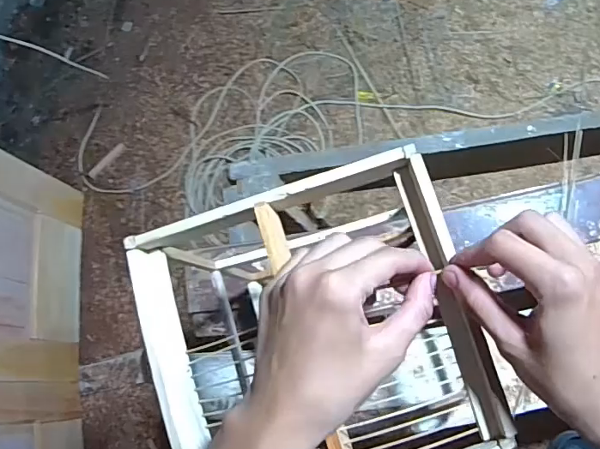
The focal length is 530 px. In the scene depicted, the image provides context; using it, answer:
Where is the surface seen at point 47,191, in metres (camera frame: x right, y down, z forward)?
(-0.671, -0.064, 1.293)

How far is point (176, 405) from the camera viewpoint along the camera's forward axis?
348mm

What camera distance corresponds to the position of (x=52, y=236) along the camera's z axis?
1.278m

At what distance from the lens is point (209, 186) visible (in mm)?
1362

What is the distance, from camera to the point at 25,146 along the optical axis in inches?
62.02

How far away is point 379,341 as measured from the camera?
28.2 centimetres

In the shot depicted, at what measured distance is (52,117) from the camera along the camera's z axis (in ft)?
5.074

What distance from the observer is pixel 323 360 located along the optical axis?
0.268m

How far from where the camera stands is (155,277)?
0.378 m

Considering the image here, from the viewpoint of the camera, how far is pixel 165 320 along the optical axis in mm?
369
